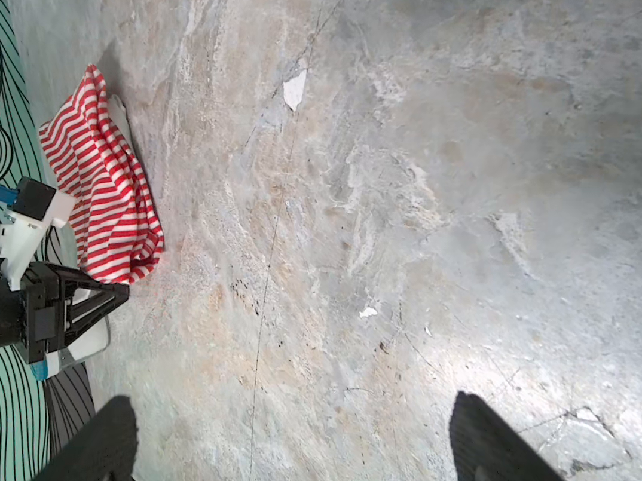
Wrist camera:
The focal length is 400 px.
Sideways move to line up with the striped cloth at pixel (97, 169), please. 0.175m left
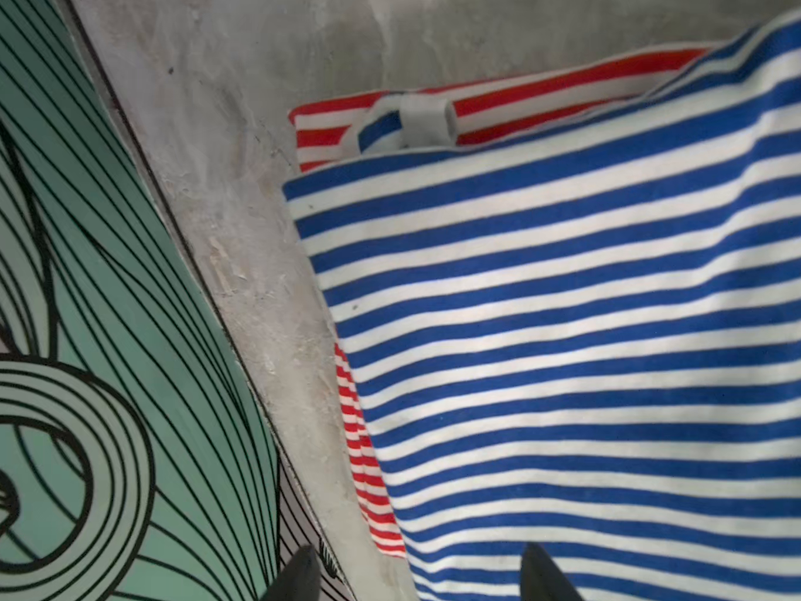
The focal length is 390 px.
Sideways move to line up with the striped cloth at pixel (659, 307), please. 0.075m right
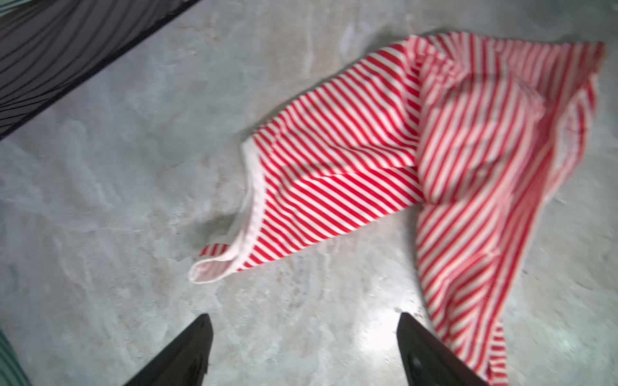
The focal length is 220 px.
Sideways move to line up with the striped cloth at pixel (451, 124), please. 0.139m right
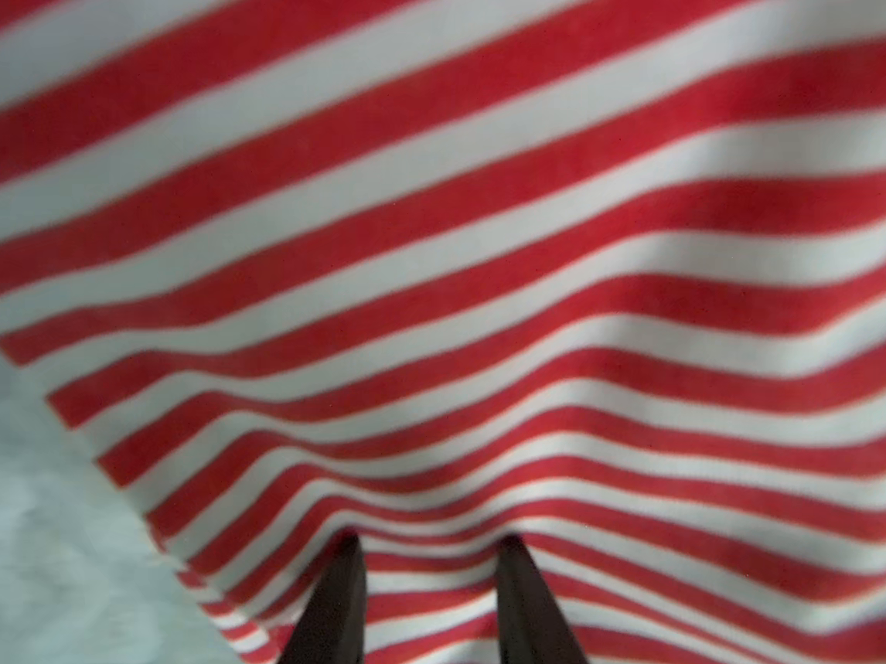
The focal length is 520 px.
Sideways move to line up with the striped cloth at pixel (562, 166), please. 0.016m right
